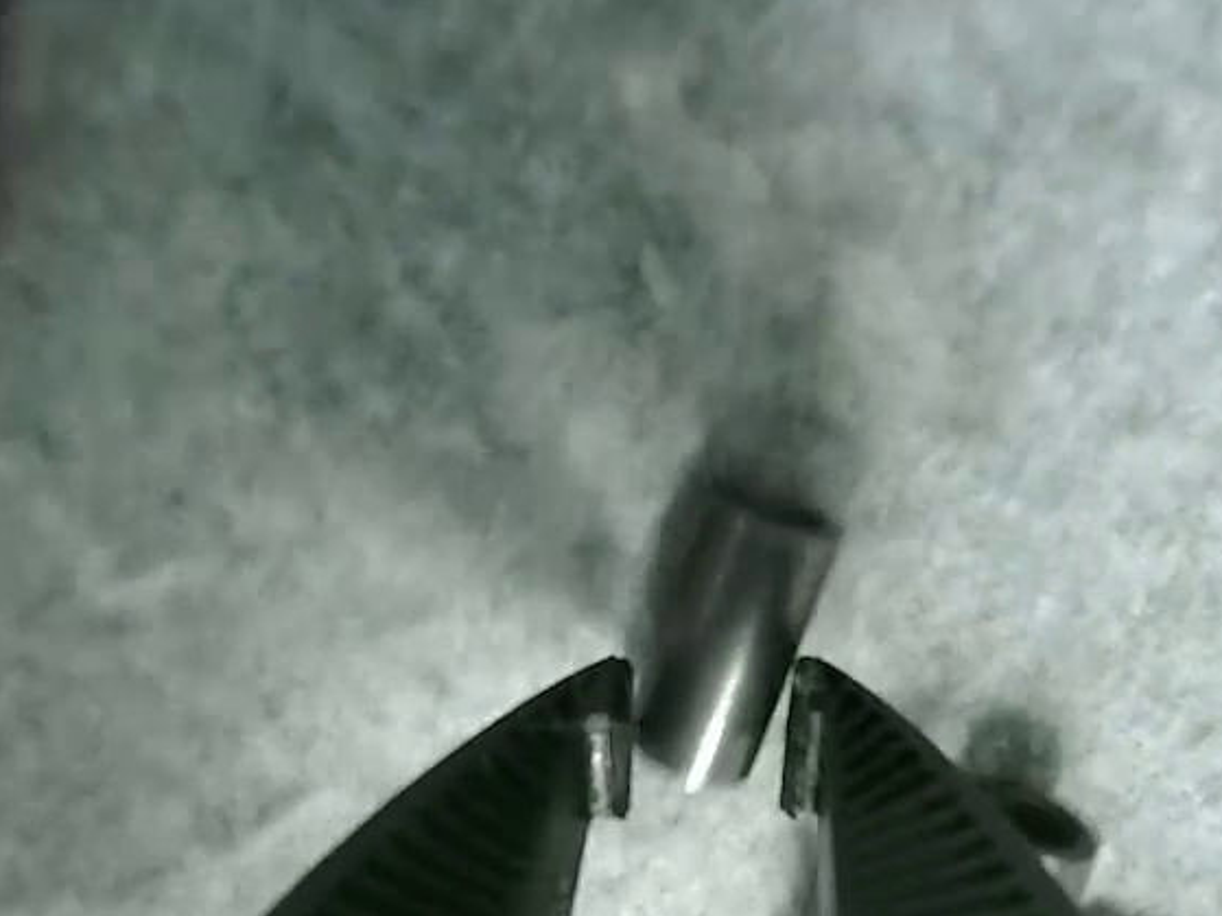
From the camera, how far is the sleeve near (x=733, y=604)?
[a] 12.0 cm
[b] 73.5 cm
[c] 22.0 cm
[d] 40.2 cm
a
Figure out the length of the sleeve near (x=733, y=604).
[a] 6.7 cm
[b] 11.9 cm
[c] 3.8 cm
c
